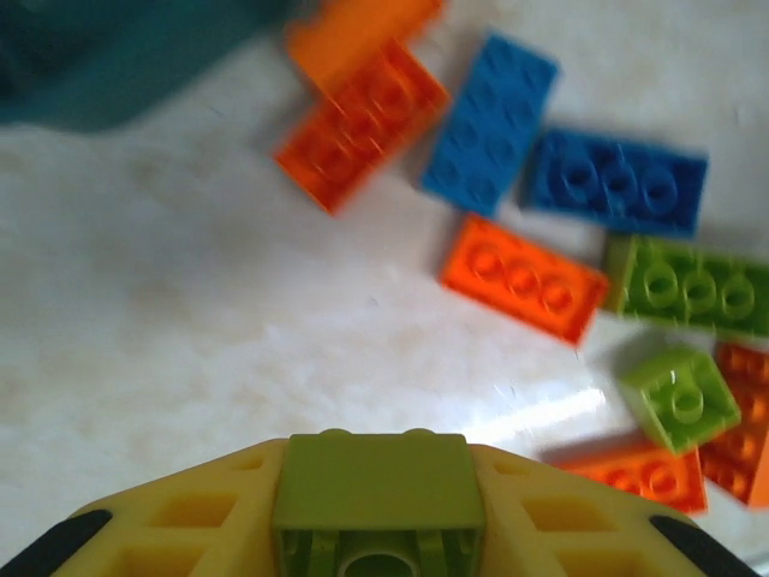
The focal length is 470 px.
Query: Tell me the width of the long orange brick near 548,291 in the real world. Report lengths in cm. Reply in plain English.
Result: Measured across, the long orange brick near 548,291 comes to 3.0 centimetres.
Query: Do you know how wide the square lime brick near 679,397 is (cm)? Reply in plain English.
Result: The square lime brick near 679,397 is approximately 3.5 centimetres in width.
Query: Camera-to-lime green brick near 373,505 range (cm)? Reply in plain English.
Result: Measured from the camera, the lime green brick near 373,505 is 7.1 centimetres away.
Query: What does the long orange brick near 548,291 measure lengthwise (cm)? Reply in plain English.
Result: The length of the long orange brick near 548,291 is about 6.3 centimetres.
